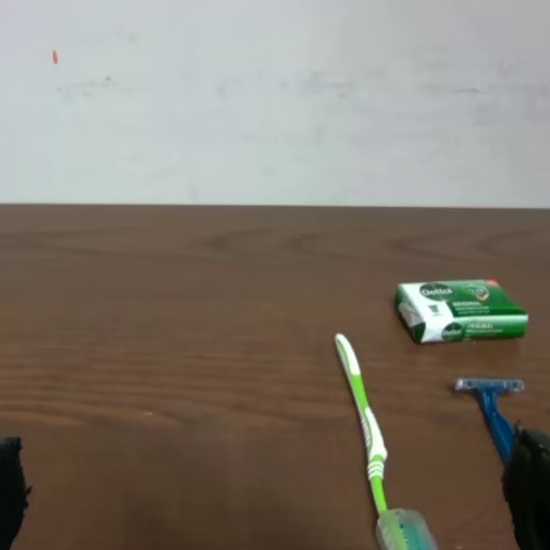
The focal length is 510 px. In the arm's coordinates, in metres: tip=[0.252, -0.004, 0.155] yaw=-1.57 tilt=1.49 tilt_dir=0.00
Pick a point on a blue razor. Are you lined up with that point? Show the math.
Blue razor: at (490, 401)
Going straight down, the gripper lands: below the image
Gap right in the image ≈ 0.161 m
Gap up in the image ≈ 0.180 m
Image right, in the arm's axes = (cos(yaw), sin(yaw)) = (cos(-1.57), sin(-1.57)) = (0.001, -1.000)
Image up, in the arm's axes = (-sin(yaw), cos(yaw)) = (1.000, 0.001)
Move = gap right × image right + gap up × image up = 0.161 × (0.001, -1.000) + 0.180 × (1.000, 0.001) = (0.180, -0.161) m
Target = tip + move = (0.252, -0.004) + (0.180, -0.161) = (0.432, -0.165) m
Distance to move = √(0.180² + (-0.161)²) = 0.241 m
Lined up (within 0.02 m)? 0.241 ≥ 0.02, so no
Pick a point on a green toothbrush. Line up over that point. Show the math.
Green toothbrush: at (376, 449)
Going straight down, the gripper lands: below the image
Gap right in the image ≈ 0.077 m
Gap up in the image ≈ 0.137 m
Image right, in the arm's axes = (cos(yaw), sin(yaw)) = (cos(-1.57), sin(-1.57)) = (0.001, -1.000)
Image up, in the arm's axes = (-sin(yaw), cos(yaw)) = (1.000, 0.001)
Move = gap right × image right + gap up × image up = 0.077 × (0.001, -1.000) + 0.137 × (1.000, 0.001) = (0.137, -0.077) m
Target = tip + move = (0.252, -0.004) + (0.137, -0.077) = (0.389, -0.081) m
Distance to move = √(0.137² + (-0.077)²) = 0.157 m
Already lined up (within 0.02 m)? 0.157 ≥ 0.02, so no
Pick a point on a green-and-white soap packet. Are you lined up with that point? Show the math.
Green-and-white soap packet: at (462, 308)
Going straight down, the gripper lands: below the image
Gap right in the image ≈ 0.164 m
Gap up in the image ≈ 0.257 m
Image right, in the arm's axes = (cos(yaw), sin(yaw)) = (cos(-1.57), sin(-1.57)) = (0.001, -1.000)
Image up, in the arm's axes = (-sin(yaw), cos(yaw)) = (1.000, 0.001)
Move = gap right × image right + gap up × image up = 0.164 × (0.001, -1.000) + 0.257 × (1.000, 0.001) = (0.257, -0.164) m
Target = tip + move = (0.252, -0.004) + (0.257, -0.164) = (0.509, -0.168) m
Distance to move = √(0.257² + (-0.164)²) = 0.305 m
Lined up (within 0.02 m)? 0.305 ≥ 0.02, so no
